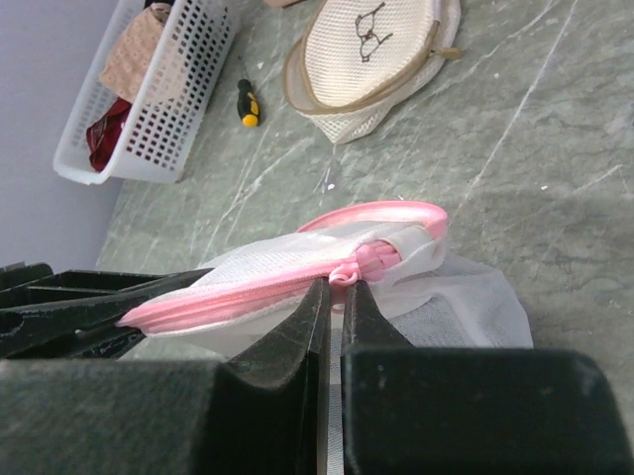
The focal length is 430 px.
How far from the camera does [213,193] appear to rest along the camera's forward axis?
571 mm

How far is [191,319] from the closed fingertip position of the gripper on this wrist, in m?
0.062

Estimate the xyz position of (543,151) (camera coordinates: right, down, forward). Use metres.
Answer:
(0.158, -0.060, 0.284)

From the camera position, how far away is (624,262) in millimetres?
233

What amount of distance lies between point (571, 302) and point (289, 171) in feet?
1.026

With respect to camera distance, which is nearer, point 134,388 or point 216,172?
point 134,388

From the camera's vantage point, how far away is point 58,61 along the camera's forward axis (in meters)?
0.743

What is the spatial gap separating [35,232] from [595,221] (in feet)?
2.586

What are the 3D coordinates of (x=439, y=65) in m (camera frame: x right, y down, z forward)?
(0.107, -0.150, 0.363)

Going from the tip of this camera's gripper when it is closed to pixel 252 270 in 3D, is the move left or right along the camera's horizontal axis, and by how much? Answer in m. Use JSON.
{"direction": "left", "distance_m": 0.034}

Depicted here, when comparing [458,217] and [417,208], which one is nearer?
[417,208]

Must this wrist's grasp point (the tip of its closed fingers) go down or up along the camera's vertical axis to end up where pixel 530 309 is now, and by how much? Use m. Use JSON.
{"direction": "down", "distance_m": 0.028}

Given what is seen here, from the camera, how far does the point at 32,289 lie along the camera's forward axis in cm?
20.4

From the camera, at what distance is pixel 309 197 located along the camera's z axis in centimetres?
43.9

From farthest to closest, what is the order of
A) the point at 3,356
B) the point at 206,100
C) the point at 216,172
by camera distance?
the point at 206,100 > the point at 216,172 > the point at 3,356

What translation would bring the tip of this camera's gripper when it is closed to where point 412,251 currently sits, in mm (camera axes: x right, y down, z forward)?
(26, -13, 10)

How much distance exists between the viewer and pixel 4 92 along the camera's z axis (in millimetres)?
697

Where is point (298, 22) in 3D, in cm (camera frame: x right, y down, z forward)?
(-2.3, -27.5, 54.9)

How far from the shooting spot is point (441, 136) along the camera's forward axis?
0.349m

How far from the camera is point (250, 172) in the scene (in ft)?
1.727

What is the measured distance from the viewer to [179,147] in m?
0.624

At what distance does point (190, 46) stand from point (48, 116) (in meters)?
0.309

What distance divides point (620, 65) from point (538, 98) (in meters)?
0.054

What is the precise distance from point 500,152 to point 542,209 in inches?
2.23

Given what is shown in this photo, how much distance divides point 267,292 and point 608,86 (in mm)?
267

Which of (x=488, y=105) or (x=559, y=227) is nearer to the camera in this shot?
(x=559, y=227)

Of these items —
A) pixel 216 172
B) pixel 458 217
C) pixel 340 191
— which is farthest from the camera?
pixel 216 172
